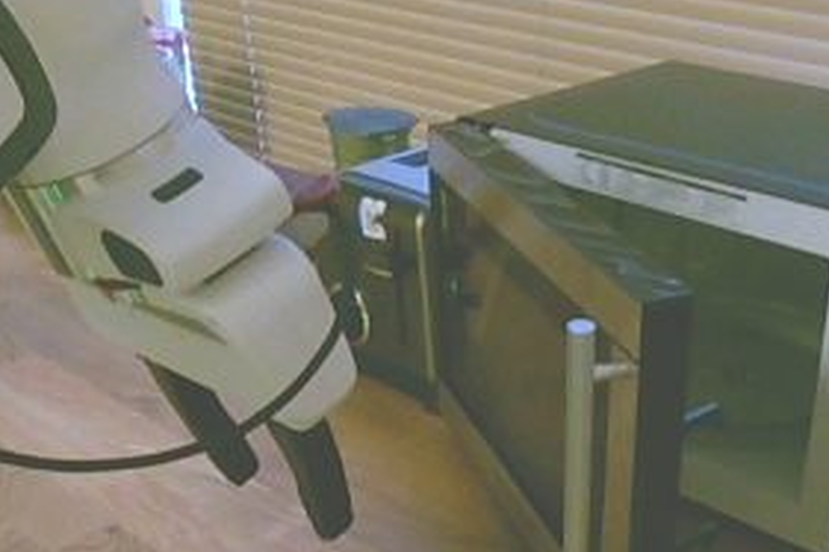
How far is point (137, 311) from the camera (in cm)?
54.8
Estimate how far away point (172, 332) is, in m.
0.532
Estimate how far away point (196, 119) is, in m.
0.493
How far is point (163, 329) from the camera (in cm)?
53.8
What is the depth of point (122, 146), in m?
0.462
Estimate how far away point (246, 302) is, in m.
0.464
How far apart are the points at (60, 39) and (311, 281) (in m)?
0.129
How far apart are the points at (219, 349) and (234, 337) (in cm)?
4.0
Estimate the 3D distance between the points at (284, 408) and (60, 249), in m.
0.115
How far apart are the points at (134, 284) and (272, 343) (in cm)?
8.1
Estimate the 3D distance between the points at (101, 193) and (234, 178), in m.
0.053
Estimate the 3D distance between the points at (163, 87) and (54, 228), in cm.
7.4
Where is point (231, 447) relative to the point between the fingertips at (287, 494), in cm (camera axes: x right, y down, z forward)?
-3.3, -2.5, 1.4
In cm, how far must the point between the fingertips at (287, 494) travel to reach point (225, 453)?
4.4
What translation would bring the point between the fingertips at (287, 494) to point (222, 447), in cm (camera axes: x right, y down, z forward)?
-3.7, -2.5, 0.9
